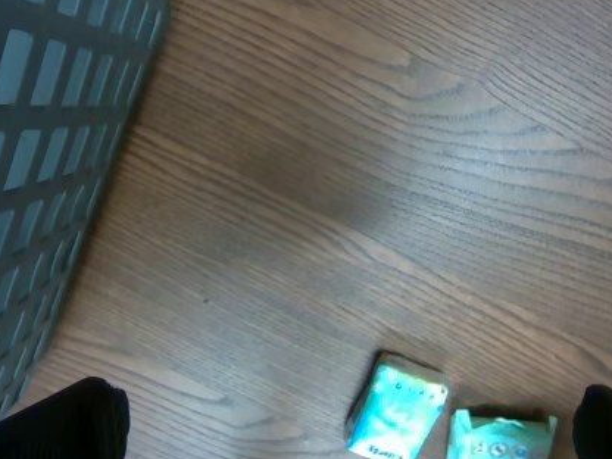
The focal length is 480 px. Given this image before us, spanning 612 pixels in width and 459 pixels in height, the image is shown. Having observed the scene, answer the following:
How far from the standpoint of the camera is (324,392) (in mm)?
365

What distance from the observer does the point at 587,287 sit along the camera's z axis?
0.329 m

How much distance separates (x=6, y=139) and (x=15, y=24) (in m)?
0.043

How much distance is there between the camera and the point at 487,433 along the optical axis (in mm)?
346

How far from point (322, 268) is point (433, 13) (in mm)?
185

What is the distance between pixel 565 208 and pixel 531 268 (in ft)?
0.158

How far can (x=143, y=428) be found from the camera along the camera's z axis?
386mm

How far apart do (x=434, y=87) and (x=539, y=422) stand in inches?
10.30

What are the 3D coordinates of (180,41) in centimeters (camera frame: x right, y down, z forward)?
(-8.1, -12.3, 32.2)

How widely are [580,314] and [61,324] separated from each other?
1.271 feet

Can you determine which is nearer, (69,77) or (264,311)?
(69,77)

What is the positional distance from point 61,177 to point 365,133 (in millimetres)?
182

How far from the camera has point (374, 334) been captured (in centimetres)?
35.1

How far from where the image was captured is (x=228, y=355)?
1.198 ft

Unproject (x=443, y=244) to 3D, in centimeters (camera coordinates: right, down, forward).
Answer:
(9.8, 1.1, 33.3)

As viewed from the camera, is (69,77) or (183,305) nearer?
(69,77)

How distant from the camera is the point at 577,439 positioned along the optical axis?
0.091 meters

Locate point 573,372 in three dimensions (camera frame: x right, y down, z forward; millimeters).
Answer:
(203, 109, 343)

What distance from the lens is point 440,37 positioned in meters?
0.305

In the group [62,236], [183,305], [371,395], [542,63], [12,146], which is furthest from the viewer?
[183,305]

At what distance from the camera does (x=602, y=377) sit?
1.122 feet

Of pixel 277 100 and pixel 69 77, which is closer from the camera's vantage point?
pixel 69 77

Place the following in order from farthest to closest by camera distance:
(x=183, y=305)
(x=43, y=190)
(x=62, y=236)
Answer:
(x=183, y=305)
(x=62, y=236)
(x=43, y=190)
